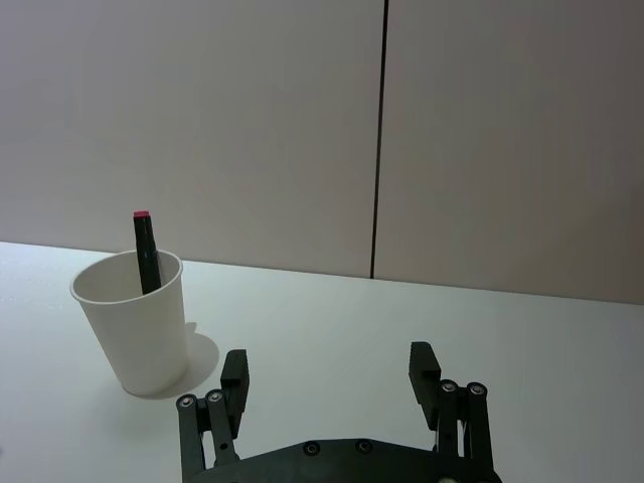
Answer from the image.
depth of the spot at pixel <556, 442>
That's 33.5 cm.
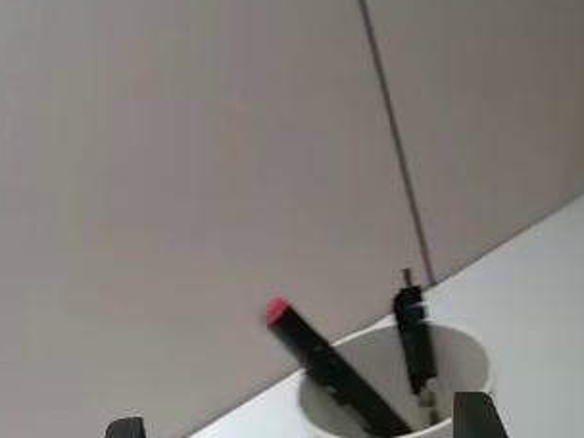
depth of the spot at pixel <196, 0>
That's 48.3 cm.
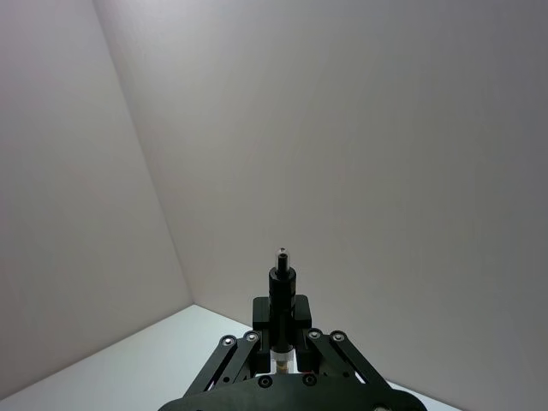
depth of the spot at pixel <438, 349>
That's 39.5 cm.
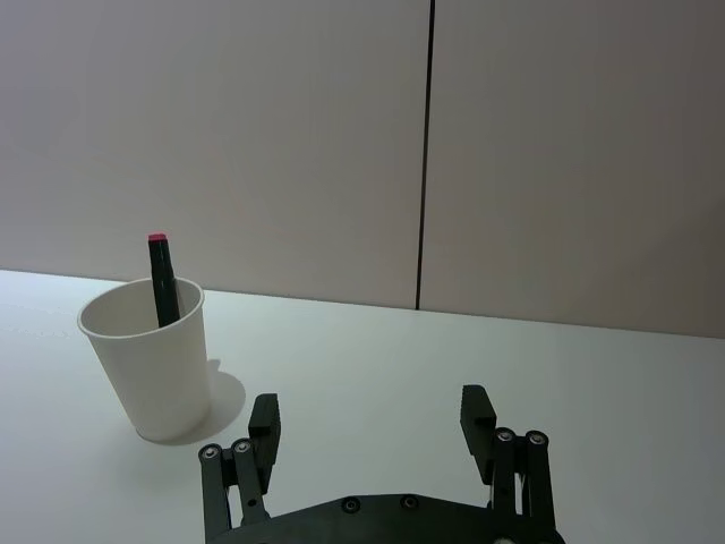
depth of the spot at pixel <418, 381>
That's 44.1 cm.
